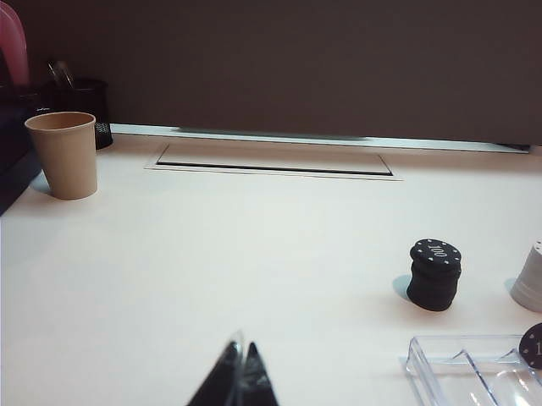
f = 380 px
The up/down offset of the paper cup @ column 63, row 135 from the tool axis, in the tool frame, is 6.4 cm down.
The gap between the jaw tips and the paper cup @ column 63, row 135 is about 42.7 cm.
